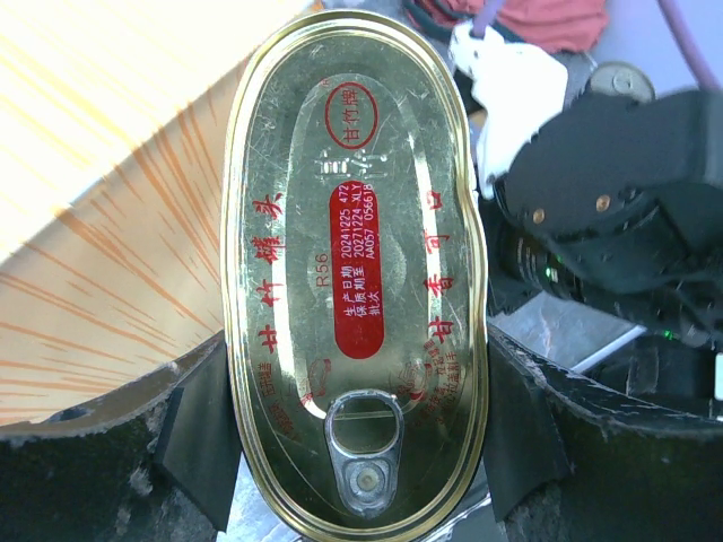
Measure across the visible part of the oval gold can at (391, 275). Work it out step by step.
Real span: about 7.1 cm
Endpoints: (223, 277), (486, 274)
Apparent span = sqrt((486 - 223)^2 + (277 - 274)^2) = 263 px
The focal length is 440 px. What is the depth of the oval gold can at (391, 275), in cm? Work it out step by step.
Distance from the camera = focal length * real span / apparent span = 440 * 7.1 / 263 = 11.9 cm
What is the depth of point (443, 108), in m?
0.125
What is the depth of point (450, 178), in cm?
12.4
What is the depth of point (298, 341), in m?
0.112
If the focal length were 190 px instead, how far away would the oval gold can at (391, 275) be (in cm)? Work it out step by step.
Distance from the camera = focal length * real span / apparent span = 190 * 7.1 / 263 = 5.1 cm
